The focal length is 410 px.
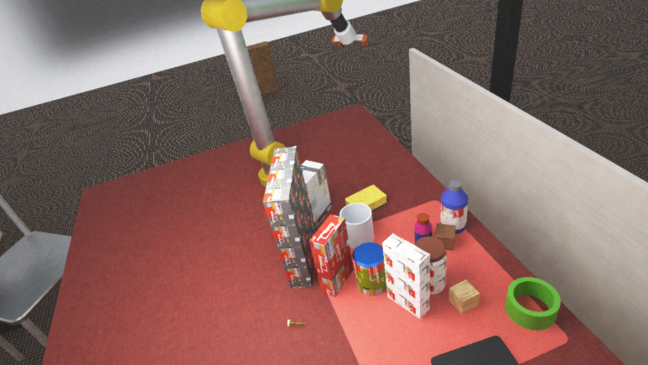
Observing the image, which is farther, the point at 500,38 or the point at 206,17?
the point at 500,38

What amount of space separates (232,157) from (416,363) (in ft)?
3.30

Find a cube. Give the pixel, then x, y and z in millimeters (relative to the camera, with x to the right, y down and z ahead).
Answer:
(463, 296), at (297, 242, 876)

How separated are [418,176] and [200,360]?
0.80m

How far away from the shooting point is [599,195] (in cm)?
100.0

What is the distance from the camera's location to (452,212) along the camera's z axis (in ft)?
3.39

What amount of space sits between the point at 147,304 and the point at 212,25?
28.87 inches

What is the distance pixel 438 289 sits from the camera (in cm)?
92.9

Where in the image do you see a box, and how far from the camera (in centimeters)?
[332,254], 91.2 centimeters

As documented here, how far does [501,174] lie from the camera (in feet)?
4.43

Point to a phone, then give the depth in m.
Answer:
(474, 363), 0.798 m

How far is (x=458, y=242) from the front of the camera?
3.461 feet

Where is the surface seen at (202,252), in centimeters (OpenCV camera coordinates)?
(-34.6, 19.9, 116.9)

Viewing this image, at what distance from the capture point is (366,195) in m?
1.20

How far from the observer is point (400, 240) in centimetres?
84.5

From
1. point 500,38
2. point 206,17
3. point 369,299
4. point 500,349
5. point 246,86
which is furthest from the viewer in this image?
point 500,38

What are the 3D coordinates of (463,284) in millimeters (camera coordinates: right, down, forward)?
(304, 222, 901)

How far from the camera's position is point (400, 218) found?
1154mm

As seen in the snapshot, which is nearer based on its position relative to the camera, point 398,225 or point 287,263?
point 287,263

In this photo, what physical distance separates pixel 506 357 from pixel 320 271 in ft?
1.35
